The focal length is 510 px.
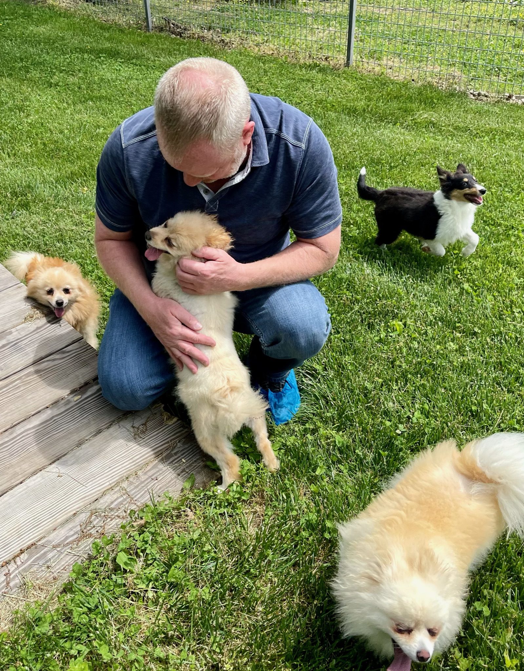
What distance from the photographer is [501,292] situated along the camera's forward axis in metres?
3.37

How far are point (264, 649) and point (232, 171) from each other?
1.69 metres

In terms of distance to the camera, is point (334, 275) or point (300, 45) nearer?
point (334, 275)

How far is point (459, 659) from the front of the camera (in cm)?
167

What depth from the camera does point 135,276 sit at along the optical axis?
7.52 ft

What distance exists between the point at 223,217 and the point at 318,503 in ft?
4.15

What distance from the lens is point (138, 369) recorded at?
230 cm

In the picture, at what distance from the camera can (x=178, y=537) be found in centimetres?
198

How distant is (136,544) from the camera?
1.96 metres

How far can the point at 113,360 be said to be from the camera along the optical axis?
2.31 metres

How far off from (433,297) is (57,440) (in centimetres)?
241

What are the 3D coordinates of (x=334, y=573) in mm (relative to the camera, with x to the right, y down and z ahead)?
(270, 890, 1912)

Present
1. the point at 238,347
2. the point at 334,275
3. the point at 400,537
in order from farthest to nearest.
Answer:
the point at 334,275
the point at 238,347
the point at 400,537

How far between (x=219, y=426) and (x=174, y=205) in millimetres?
959

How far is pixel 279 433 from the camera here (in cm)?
249

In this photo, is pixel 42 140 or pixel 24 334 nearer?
pixel 24 334

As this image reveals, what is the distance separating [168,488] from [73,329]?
3.68 feet

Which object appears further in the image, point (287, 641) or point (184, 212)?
point (184, 212)

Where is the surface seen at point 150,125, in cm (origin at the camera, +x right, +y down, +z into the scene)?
(-45, -84, 206)

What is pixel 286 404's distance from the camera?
2.56 metres

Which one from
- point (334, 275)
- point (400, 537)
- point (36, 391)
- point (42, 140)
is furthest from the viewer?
point (42, 140)

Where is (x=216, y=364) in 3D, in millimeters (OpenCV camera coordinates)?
(-196, 125, 2199)

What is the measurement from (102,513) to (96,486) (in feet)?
0.42
